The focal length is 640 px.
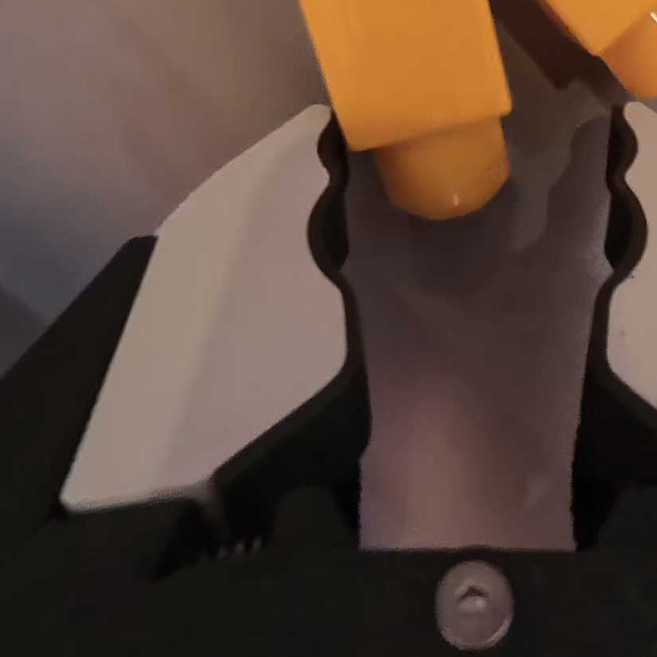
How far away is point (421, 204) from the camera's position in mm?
122

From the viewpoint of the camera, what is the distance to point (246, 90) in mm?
144

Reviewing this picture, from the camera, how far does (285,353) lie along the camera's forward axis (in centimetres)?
8.0

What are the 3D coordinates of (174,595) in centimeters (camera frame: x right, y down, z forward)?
(-1.0, 1.9, 6.1)

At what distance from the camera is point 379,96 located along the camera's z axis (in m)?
0.107

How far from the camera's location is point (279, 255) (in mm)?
91

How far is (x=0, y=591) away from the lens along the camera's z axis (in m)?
0.069

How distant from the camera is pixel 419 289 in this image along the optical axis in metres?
0.167

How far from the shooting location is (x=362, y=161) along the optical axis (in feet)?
0.491

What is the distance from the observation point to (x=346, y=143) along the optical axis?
0.120m
